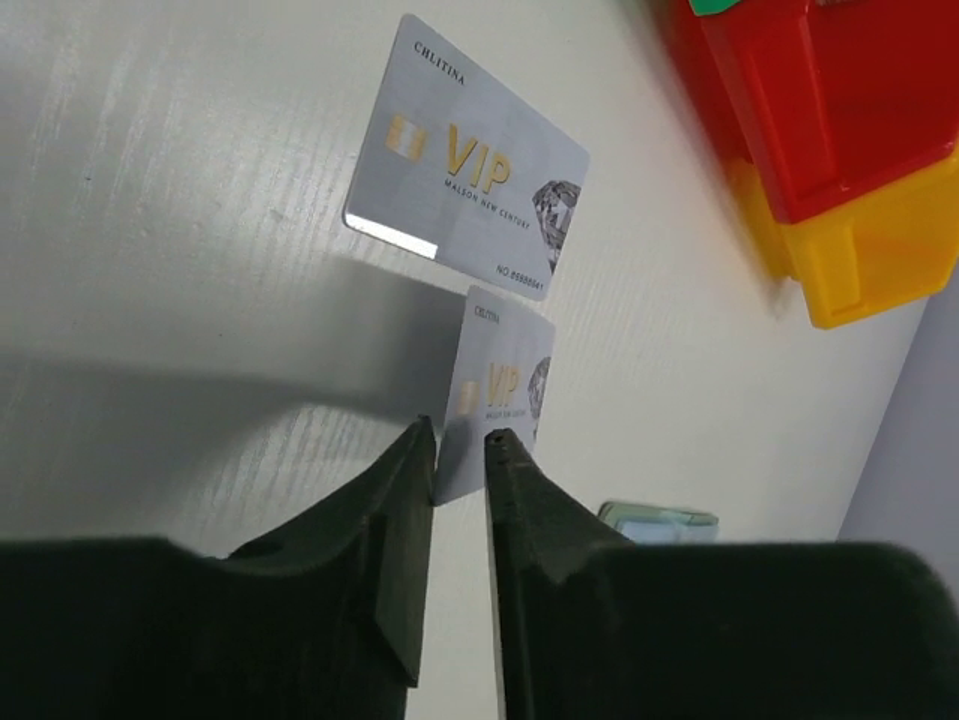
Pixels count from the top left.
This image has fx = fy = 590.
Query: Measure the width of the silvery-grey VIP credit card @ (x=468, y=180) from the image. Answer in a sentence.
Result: I'd estimate 5.3cm.
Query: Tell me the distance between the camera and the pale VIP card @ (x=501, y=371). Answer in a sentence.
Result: I'd say 17.3cm.
